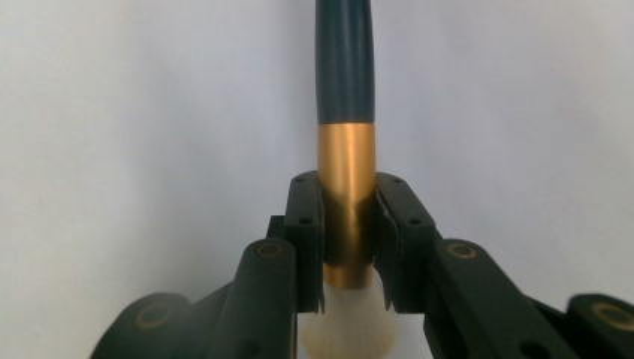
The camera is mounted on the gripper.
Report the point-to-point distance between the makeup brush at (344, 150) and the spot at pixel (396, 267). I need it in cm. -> 3.0
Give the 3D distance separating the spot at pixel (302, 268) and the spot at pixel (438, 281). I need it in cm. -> 2.9
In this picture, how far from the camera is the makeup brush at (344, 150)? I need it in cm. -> 7.8
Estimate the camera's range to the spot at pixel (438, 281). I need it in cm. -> 6.4
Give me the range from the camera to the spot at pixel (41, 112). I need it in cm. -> 15.4
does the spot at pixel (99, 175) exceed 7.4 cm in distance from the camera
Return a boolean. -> True
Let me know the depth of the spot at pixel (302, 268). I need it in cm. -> 7.3
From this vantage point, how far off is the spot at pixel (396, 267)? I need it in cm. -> 7.4
